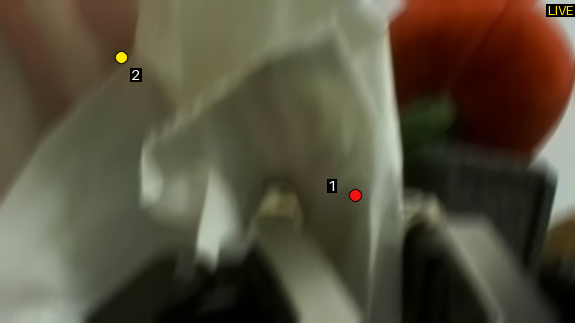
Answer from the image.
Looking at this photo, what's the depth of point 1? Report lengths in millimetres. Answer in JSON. {"value_mm": 144}
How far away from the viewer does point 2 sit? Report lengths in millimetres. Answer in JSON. {"value_mm": 220}
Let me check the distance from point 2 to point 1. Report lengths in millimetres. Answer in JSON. {"value_mm": 120}
